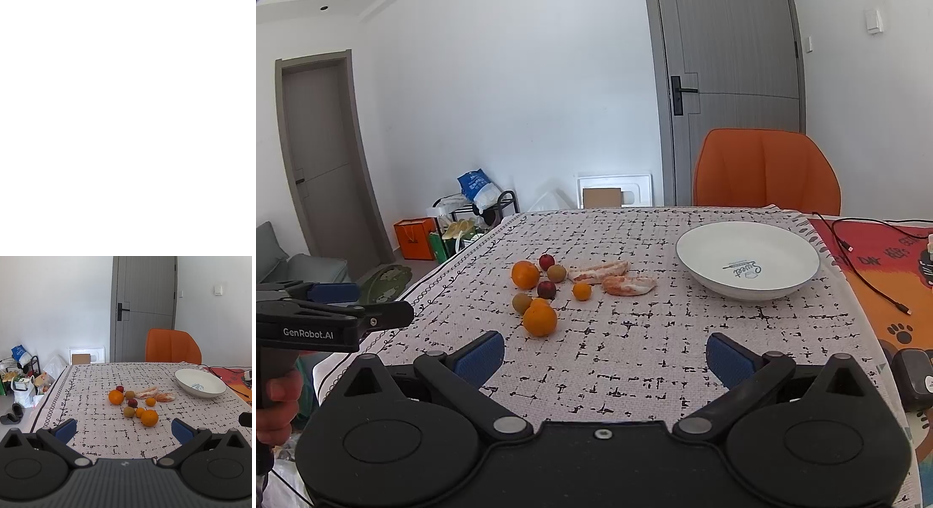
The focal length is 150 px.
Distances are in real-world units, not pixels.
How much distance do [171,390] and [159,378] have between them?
8.0 centimetres

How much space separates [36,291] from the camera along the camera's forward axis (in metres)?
1.321

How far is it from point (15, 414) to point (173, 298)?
250.1 cm

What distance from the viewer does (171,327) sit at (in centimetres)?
185.8

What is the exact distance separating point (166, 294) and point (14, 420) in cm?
241.9

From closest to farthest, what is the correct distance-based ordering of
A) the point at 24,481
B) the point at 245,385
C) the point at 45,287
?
the point at 24,481 < the point at 245,385 < the point at 45,287

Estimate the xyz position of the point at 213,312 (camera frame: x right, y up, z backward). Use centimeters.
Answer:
(83.1, 66.7, -107.3)

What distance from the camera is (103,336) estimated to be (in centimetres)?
177.1

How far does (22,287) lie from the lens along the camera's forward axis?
122.1 cm

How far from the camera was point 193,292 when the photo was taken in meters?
1.289

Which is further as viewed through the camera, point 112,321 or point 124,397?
point 112,321

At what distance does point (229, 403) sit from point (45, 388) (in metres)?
1.781

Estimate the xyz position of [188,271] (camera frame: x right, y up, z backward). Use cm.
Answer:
(76.8, 137.4, -125.9)

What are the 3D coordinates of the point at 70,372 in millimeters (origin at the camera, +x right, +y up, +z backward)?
(-231, 41, -568)

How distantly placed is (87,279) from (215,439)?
1.941 m

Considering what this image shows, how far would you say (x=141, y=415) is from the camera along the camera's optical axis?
1.037 feet

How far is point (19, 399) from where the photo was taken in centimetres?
139.2

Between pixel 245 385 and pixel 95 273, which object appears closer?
pixel 245 385

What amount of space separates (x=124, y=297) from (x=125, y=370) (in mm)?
1409

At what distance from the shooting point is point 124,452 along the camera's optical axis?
24.4 centimetres

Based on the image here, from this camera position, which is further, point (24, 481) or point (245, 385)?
point (245, 385)

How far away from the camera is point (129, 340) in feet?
6.048

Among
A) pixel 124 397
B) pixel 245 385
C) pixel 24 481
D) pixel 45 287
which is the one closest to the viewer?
pixel 24 481
